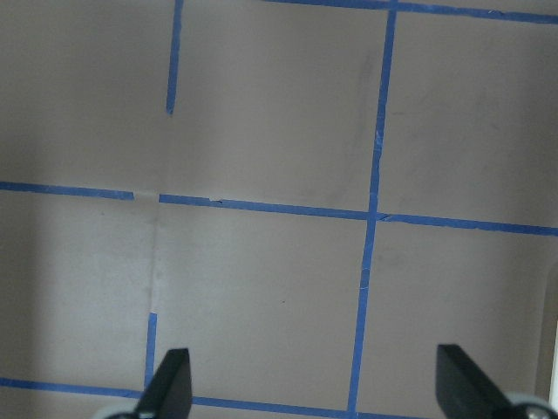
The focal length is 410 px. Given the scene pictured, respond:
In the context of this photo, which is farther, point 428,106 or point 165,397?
point 428,106

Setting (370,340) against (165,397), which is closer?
(165,397)

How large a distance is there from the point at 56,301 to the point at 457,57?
1.804ft

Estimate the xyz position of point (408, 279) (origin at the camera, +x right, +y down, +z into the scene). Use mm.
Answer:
(149, 82, 475)

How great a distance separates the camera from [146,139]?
1.551 ft

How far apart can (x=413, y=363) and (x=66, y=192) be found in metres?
0.458

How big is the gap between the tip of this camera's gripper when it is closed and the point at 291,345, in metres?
0.339

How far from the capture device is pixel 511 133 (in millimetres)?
463

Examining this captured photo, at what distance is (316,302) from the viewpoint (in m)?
0.479

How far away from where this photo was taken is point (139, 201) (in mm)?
477

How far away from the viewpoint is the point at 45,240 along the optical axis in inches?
19.00

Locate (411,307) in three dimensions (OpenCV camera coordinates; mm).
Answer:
(153, 115, 477)

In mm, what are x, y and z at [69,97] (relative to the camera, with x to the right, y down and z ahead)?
(-247, -131, 472)

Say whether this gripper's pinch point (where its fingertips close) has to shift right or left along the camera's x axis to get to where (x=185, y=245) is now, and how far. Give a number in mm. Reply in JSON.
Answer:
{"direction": "left", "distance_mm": 125}

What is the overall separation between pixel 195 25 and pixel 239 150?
151mm

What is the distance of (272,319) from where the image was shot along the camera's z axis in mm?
481

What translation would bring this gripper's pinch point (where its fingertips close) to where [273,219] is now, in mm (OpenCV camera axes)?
(-21, -46, 315)

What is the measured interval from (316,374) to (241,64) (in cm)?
37.5

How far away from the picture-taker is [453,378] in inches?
5.09

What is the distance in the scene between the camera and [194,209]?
1.562 ft

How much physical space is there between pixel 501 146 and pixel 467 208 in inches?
3.16

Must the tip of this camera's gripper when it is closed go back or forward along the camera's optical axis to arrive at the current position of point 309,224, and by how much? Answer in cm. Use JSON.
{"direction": "forward", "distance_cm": 31.4}

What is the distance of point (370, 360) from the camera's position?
0.481 m

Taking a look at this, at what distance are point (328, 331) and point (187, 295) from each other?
173mm
